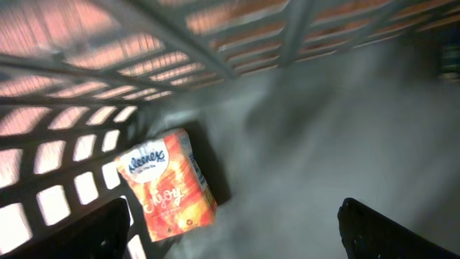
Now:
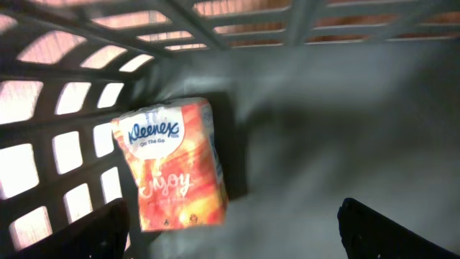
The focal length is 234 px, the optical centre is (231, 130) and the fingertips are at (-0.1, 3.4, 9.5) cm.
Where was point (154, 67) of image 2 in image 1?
[140, 114]
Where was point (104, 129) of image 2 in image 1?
[110, 167]
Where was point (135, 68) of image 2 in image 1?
[125, 117]
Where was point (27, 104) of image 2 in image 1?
[55, 157]
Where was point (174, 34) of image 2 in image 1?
[149, 90]
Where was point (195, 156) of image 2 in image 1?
[181, 172]
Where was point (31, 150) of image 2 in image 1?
[61, 189]
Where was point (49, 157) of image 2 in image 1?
[73, 193]
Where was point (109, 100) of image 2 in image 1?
[110, 144]
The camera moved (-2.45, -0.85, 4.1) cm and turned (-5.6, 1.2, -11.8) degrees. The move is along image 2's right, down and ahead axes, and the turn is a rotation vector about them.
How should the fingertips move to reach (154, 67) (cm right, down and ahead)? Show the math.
Match in image 1: (140, 114)
Lens distortion: small, but the shift is too small to rely on once the turn is undone
Depth ~ 14.1 cm
Right of the camera = (x - centre x) * depth / focal length = (154 - 231) * 14.1 / 234 = -4.6 cm
Down from the camera = (y - centre y) * depth / focal length = (67 - 130) * 14.1 / 234 = -3.8 cm
Offset = (right, down, depth) - fingertips = (-4.6, -3.8, 14.1) - (-0.1, 3.4, 9.5) = (-4.5, -7.2, 4.6) cm
Between the fingers? no
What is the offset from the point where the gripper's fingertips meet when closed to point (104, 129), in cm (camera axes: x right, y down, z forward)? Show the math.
Match in image 1: (110, 167)
Lens distortion: small, but the shift is too small to rely on once the turn is undone
Depth ~ 13.8 cm
Right of the camera = (x - centre x) * depth / focal length = (104 - 231) * 13.8 / 234 = -7.5 cm
Down from the camera = (y - centre y) * depth / focal length = (129 - 130) * 13.8 / 234 = -0.1 cm
Offset = (right, down, depth) - fingertips = (-7.5, -0.1, 13.8) - (-0.1, 3.4, 9.5) = (-7.4, -3.5, 4.3) cm
Between the fingers? no
